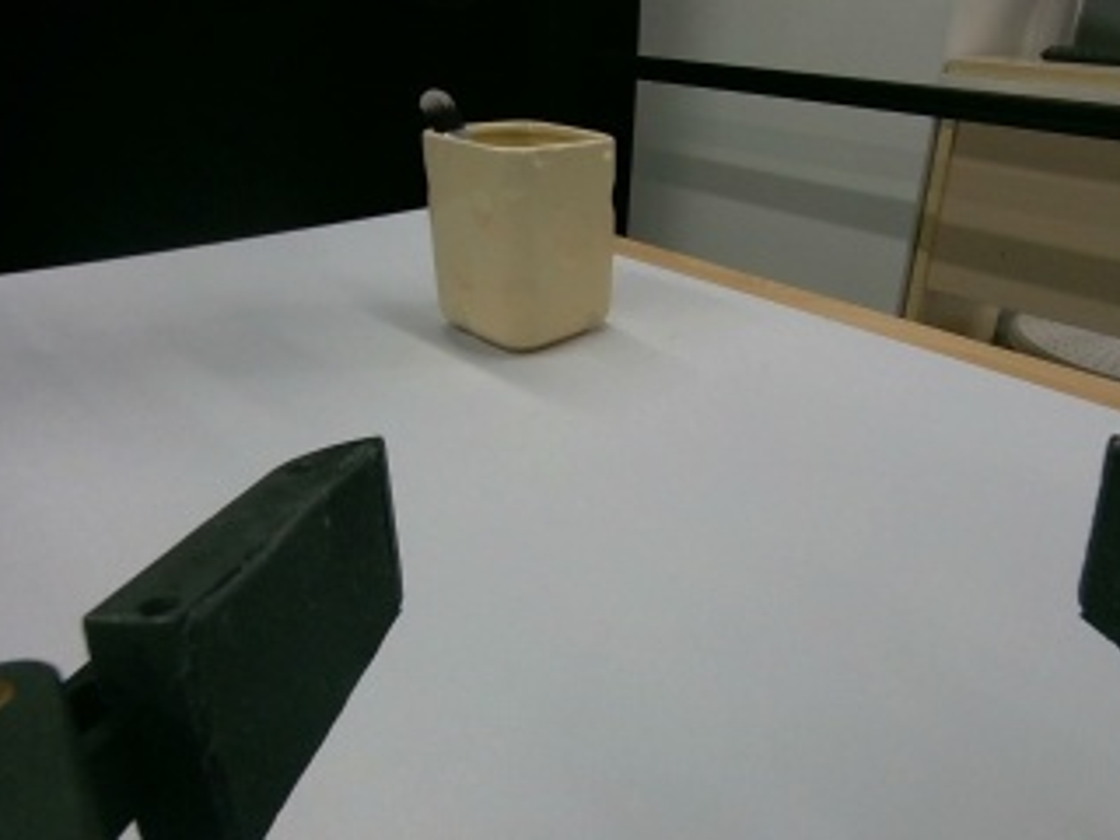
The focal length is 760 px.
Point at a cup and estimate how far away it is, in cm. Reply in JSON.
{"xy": [519, 173], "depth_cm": 37.0}
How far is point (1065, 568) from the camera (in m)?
0.278
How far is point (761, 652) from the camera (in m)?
0.233
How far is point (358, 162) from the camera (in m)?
1.185
